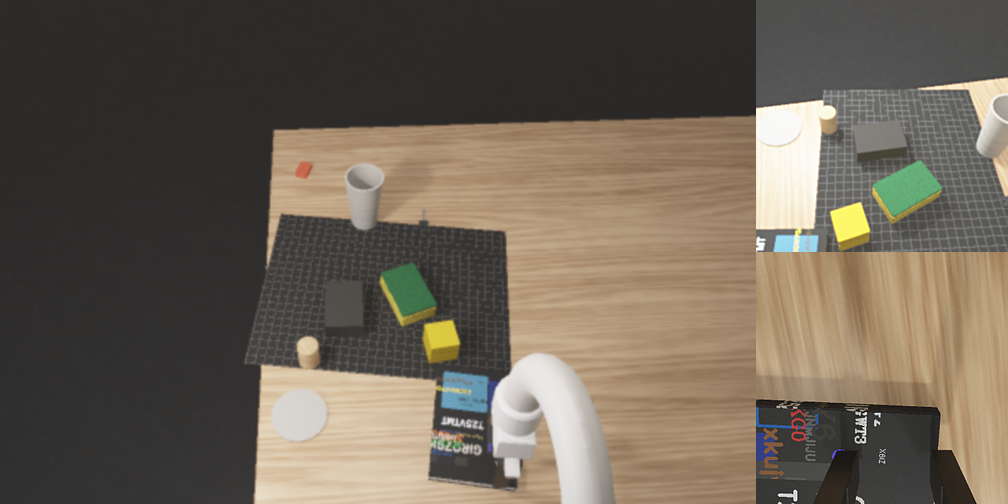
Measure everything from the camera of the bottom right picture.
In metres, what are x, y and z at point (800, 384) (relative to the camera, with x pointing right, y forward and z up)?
(-0.050, 0.173, -0.004)

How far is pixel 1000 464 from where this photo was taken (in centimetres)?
17.6

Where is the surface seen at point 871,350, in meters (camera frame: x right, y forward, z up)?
(-0.006, 0.168, 0.017)

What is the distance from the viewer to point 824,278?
0.16 metres

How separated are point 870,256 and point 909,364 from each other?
6.6 centimetres

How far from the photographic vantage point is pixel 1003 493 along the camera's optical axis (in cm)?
17.9

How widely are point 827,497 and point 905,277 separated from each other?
0.12 m

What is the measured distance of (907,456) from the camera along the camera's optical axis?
0.533 feet

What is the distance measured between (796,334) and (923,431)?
0.309ft

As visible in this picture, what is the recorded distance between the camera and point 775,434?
0.16 meters

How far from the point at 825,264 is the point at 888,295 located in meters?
0.04

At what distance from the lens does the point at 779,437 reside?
0.16 m

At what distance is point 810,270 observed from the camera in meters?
0.16

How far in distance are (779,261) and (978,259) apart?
0.11 m

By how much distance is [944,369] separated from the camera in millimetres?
168

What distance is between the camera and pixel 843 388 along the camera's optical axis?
172mm

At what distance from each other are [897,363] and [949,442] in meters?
0.06

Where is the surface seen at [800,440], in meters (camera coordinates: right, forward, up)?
(-0.047, 0.163, -0.036)
